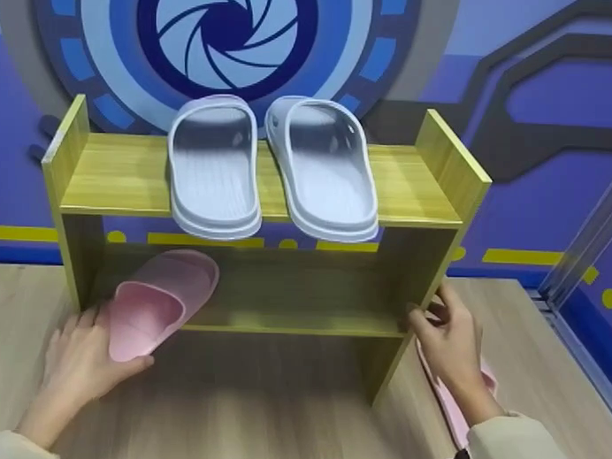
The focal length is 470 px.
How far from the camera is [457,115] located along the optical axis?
78.2 centimetres

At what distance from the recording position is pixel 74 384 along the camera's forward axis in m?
0.40

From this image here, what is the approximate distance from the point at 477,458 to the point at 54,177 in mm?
484

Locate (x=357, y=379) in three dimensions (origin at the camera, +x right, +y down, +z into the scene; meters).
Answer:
(0.077, 0.231, 0.754)

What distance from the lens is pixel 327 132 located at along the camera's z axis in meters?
0.59

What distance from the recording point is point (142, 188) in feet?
1.51

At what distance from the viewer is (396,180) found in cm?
54.8

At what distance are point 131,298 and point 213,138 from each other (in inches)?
8.63

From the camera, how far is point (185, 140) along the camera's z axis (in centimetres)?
53.0

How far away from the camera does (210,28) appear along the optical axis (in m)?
0.63

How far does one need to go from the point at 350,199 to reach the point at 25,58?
504mm

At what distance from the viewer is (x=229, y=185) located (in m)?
0.46

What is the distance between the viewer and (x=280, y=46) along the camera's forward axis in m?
0.66

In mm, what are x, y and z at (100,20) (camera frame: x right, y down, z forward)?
(-273, -284, 591)

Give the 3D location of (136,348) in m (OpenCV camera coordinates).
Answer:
(-0.188, 0.134, 0.499)
